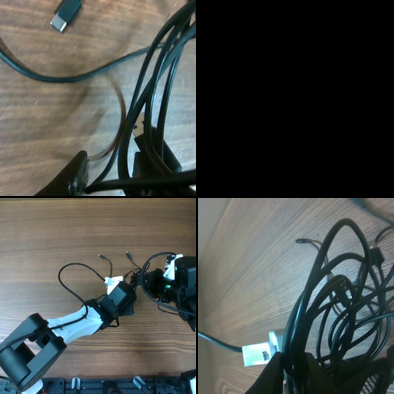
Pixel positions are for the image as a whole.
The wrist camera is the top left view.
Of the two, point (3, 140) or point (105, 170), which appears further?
point (105, 170)

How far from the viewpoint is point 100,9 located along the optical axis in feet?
0.397

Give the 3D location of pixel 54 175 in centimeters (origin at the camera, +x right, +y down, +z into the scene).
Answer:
(-2.7, 4.9, 11.2)

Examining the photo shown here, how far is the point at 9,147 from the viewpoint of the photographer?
0.102 metres

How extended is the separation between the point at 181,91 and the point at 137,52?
5.5cm

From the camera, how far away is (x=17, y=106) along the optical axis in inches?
4.08

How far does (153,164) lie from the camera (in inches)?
3.15

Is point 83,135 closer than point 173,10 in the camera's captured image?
Yes

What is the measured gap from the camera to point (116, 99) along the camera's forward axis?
4.98 inches

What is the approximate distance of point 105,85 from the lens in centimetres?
12.3

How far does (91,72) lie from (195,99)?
0.104m

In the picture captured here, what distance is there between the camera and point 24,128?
10.5 cm

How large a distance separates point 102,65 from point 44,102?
1.77 inches

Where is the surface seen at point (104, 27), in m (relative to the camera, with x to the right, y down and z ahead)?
(0.005, -0.048, 0.122)

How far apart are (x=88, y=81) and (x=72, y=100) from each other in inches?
0.64

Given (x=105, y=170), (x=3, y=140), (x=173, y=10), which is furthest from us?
(x=173, y=10)

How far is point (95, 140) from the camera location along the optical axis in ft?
0.398
